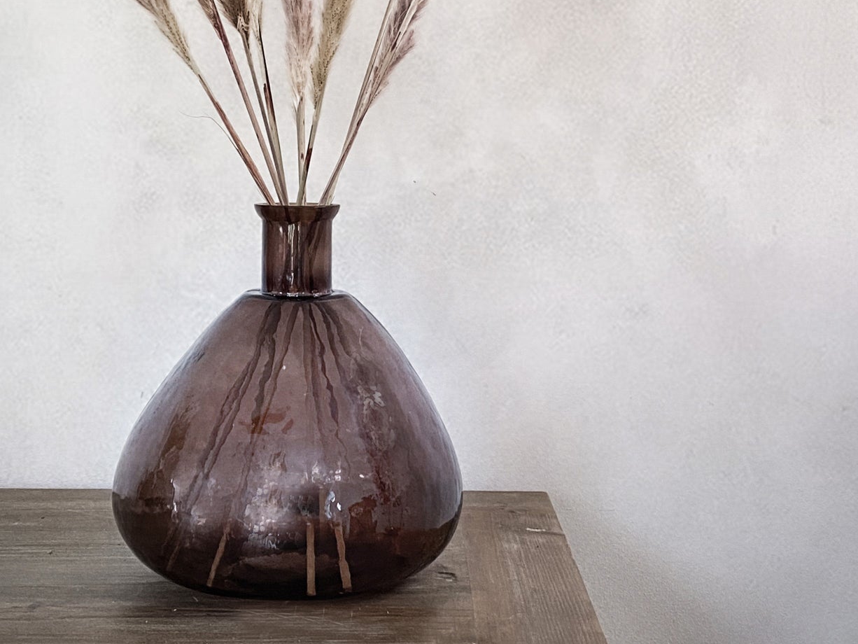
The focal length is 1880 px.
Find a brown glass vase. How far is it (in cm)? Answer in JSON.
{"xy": [290, 442], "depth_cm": 128.7}
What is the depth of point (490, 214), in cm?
163.9
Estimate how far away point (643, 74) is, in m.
1.638
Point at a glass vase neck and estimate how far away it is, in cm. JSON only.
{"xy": [297, 249], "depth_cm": 137.3}
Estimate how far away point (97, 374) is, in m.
1.648
